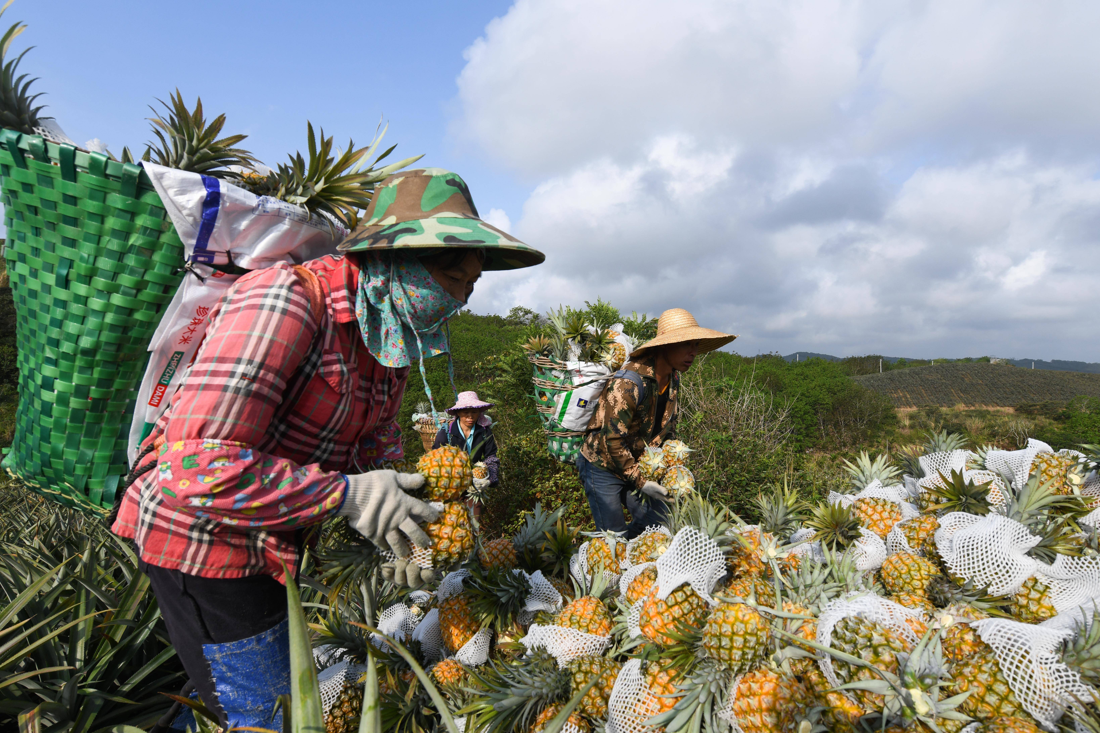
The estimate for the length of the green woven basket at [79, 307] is 0.657 metres.
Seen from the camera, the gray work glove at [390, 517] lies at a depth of 1.009 metres.
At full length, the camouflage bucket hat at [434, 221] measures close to 0.322 metres.
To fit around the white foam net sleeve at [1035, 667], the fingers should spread 0.097 metres.
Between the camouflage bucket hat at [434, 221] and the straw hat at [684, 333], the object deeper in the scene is the straw hat.
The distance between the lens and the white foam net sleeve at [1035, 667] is 0.789 metres.
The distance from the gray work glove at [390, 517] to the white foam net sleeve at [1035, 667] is 0.880 metres.
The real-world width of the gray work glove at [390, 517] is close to 0.117 metres.
